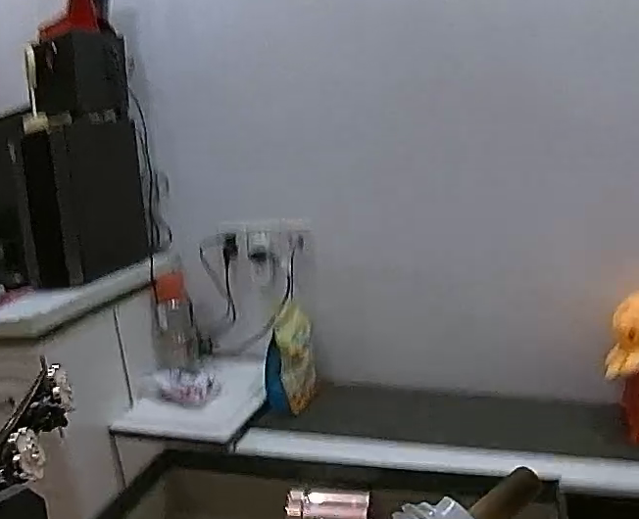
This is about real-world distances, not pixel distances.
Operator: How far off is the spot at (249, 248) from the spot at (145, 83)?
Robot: 49.8 cm
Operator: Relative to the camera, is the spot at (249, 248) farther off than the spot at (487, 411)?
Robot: yes
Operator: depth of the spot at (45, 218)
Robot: 118.3 cm
